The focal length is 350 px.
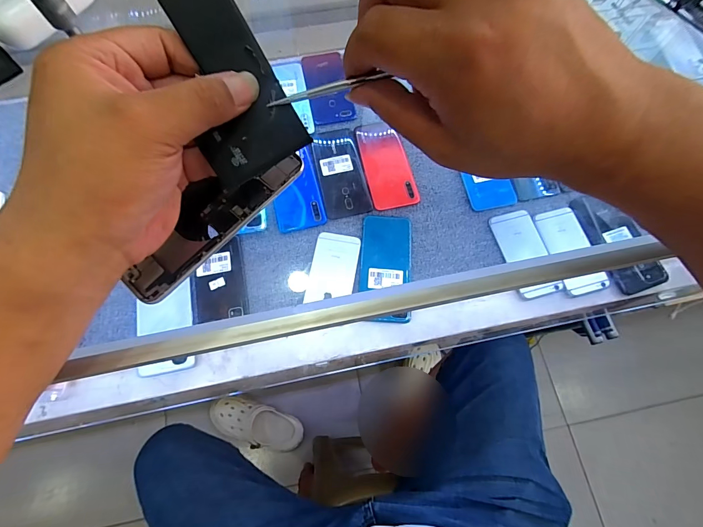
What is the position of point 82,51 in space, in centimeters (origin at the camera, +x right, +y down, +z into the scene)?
(-12.3, -9.7, 15.8)

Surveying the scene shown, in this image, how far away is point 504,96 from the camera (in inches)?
5.55

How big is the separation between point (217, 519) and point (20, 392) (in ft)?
1.51

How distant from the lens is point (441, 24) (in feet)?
0.45

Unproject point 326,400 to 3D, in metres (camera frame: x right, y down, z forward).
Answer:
(-0.073, 0.406, 1.027)

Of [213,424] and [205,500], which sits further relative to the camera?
[213,424]

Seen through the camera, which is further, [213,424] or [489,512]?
[213,424]

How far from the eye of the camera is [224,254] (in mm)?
510

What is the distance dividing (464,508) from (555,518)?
0.416 feet

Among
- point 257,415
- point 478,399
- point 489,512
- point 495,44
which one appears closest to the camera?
point 495,44

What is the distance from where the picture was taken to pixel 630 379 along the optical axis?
1.07 metres

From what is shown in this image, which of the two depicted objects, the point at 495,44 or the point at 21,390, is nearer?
the point at 495,44

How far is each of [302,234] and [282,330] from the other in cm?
31.7

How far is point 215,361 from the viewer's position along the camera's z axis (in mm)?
477

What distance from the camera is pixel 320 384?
102.5 centimetres

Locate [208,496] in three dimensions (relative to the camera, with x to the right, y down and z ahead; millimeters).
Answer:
(-216, 352, 524)

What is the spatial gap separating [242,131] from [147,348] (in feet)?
0.49

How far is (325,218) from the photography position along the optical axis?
533 millimetres

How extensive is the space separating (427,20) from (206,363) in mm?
469

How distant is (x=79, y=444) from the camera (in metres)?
1.02

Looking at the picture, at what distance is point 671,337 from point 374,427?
829 millimetres

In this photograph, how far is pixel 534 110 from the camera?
145 mm

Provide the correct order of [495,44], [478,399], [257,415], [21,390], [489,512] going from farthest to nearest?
[257,415] > [478,399] > [489,512] > [21,390] > [495,44]
